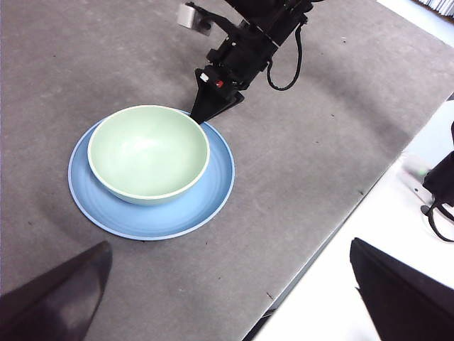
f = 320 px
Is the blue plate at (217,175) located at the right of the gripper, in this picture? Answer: No
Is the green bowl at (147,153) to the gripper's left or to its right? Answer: left
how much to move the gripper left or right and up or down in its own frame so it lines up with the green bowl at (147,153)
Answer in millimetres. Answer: 118 to the left, 62 down
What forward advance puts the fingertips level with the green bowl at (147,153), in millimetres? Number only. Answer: 322
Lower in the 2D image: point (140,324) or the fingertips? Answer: Point (140,324)
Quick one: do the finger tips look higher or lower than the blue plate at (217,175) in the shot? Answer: Lower
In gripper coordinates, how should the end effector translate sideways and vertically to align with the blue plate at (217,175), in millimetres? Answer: 21 to the left, 88 down
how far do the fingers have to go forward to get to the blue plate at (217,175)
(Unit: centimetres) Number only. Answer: 30.5
